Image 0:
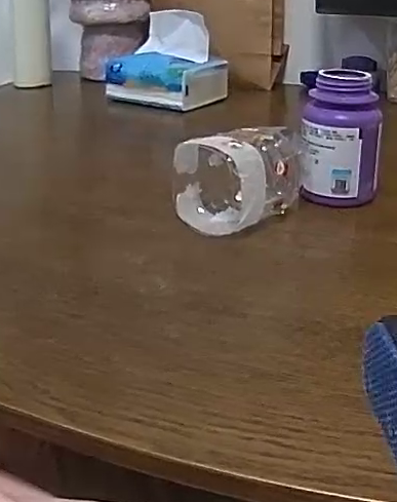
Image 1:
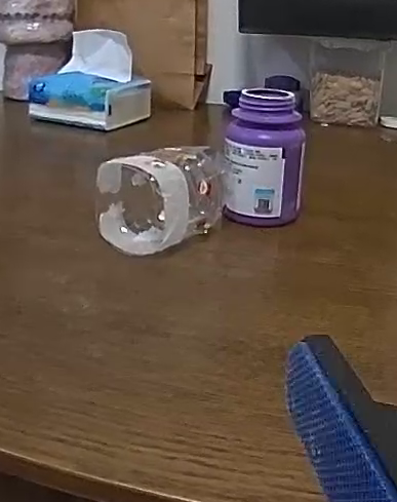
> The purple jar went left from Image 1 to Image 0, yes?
No.
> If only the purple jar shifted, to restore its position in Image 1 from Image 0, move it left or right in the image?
Left.
